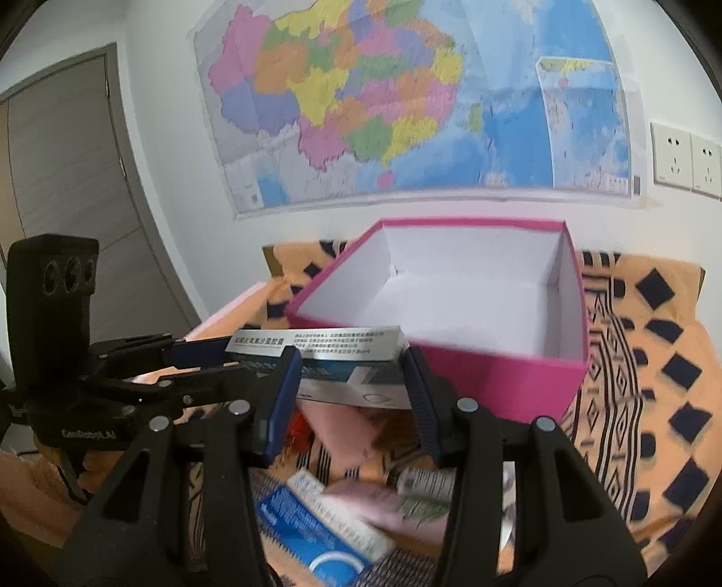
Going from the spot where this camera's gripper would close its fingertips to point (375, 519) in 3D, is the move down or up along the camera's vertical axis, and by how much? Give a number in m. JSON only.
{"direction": "down", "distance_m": 0.134}

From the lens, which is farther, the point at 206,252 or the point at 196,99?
the point at 206,252

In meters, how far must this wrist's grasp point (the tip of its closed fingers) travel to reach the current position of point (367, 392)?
0.02

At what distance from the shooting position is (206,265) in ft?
3.59

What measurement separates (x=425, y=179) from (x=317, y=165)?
0.22 m

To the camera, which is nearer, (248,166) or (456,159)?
(456,159)

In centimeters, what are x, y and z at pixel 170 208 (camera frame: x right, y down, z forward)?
(-83.3, -35.0, 106.5)

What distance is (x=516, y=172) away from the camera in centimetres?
32.1

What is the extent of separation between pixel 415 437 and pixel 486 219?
291 mm

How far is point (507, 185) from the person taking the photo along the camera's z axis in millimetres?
339

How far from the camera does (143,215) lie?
1088mm

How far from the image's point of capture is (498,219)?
0.33 m

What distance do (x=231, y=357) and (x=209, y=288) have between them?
1.21 m

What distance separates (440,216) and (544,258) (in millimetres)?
183

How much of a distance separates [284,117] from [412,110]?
0.907 feet

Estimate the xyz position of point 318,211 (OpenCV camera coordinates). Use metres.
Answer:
(-0.066, -0.155, 0.576)

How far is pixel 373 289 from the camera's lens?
44.5 centimetres

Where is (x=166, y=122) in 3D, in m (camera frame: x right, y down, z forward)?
(-0.705, -0.619, 0.759)

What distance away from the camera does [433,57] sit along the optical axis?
0.29m

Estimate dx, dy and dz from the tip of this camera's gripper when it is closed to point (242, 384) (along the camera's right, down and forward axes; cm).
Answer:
(-5.6, 1.5, 0.0)

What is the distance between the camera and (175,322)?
1.29m

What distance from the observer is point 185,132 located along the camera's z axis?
2.349ft

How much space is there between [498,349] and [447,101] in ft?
1.13

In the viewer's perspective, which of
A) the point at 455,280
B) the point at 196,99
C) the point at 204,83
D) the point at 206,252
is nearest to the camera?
the point at 455,280

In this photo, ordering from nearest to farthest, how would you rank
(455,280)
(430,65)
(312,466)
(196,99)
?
(312,466) < (430,65) < (455,280) < (196,99)

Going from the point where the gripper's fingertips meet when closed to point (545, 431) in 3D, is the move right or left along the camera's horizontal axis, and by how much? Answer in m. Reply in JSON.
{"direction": "right", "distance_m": 0.057}

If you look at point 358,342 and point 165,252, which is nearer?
point 358,342
